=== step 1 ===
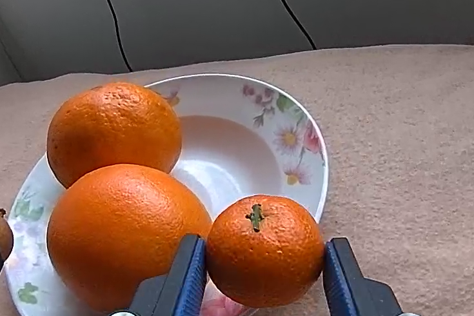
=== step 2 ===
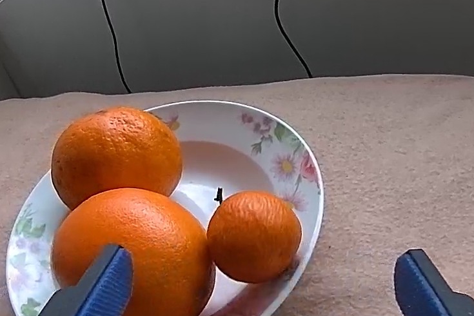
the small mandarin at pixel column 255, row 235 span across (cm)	3.6
